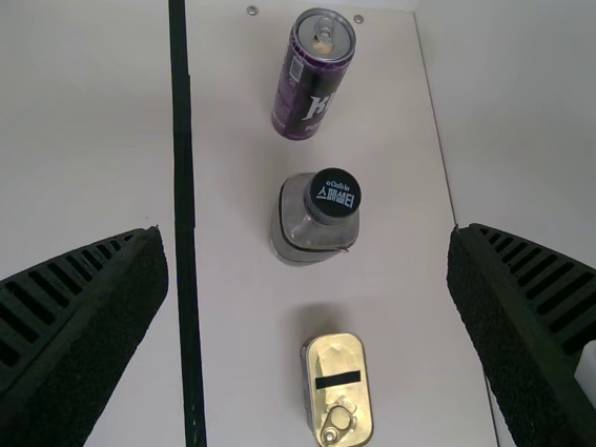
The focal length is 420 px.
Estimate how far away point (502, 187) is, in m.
0.433
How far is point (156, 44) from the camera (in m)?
0.467
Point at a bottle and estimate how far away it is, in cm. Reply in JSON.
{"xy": [316, 216], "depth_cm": 29.9}
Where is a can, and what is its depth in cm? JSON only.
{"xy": [321, 48], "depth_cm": 34.6}
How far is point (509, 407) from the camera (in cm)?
7.9
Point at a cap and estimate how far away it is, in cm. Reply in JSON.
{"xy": [332, 198], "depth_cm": 29.6}
